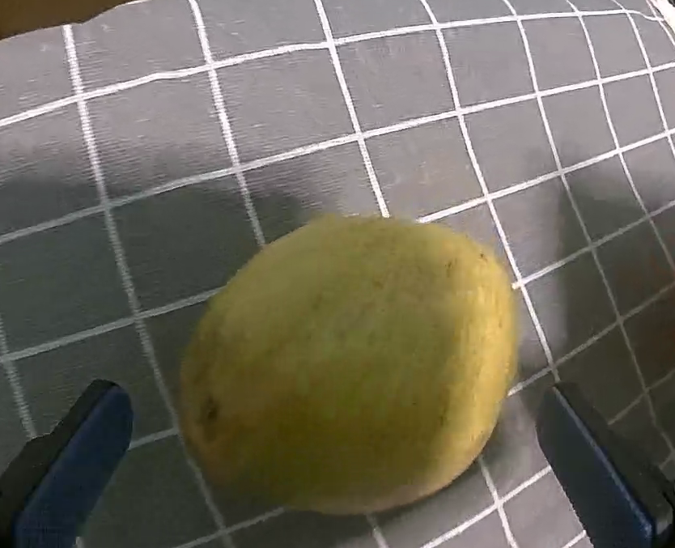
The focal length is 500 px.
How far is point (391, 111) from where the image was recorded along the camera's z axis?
0.156m

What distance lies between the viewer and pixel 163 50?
12.8 centimetres

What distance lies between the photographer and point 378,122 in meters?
0.154

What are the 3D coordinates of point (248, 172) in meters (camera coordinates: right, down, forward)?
(-0.026, -0.029, 0.140)

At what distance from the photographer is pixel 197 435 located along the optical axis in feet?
0.285

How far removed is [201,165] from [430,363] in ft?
0.295

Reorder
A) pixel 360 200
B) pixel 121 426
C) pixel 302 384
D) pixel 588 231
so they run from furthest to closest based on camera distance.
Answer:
1. pixel 588 231
2. pixel 360 200
3. pixel 121 426
4. pixel 302 384

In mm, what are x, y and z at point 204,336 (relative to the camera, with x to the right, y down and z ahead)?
(-25, 12, 90)

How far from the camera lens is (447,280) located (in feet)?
0.279

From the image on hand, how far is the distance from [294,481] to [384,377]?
0.025m

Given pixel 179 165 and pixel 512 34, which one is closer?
pixel 179 165

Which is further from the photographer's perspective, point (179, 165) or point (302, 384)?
point (179, 165)

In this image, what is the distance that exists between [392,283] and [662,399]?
0.160 meters

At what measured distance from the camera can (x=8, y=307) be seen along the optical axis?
114 millimetres

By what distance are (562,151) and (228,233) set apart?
5.24 inches

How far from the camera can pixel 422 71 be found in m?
0.158

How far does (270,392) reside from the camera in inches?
3.02

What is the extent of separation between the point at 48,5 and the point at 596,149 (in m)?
0.346

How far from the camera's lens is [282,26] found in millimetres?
141

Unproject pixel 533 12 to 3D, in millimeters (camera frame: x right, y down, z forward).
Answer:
(82, -106, 172)

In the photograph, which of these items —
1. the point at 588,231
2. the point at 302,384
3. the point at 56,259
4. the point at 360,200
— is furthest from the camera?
the point at 588,231

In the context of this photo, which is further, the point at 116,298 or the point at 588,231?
the point at 588,231

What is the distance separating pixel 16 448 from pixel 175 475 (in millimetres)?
46
